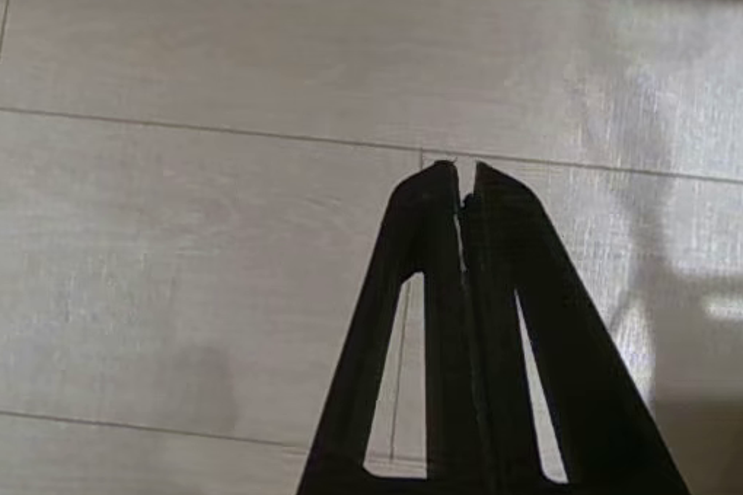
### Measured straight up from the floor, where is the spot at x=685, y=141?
Approximately 0 mm.

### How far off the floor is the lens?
Approximately 608 mm.

